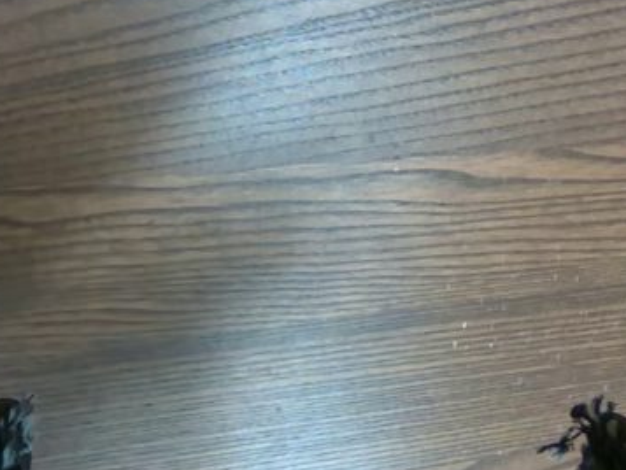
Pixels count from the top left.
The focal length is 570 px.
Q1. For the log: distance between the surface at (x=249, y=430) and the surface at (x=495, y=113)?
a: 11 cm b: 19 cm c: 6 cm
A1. b

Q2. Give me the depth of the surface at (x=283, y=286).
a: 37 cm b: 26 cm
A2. b

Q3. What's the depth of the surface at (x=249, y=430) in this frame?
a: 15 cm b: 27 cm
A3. b

